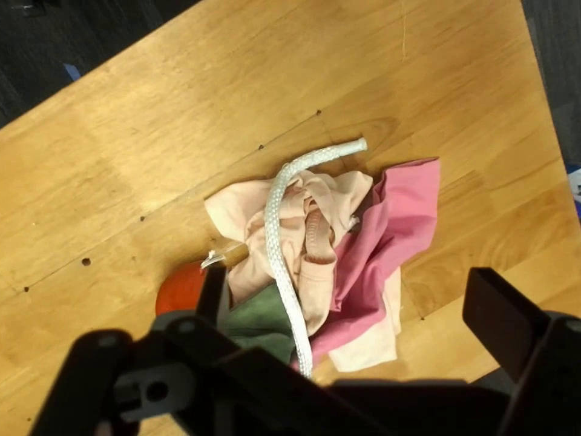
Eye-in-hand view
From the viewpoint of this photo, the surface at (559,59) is 146.4 centimetres away.
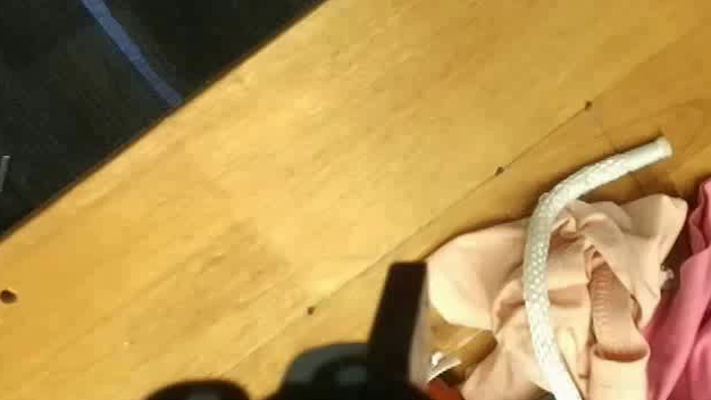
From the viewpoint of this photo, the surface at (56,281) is 50.4 centimetres away.
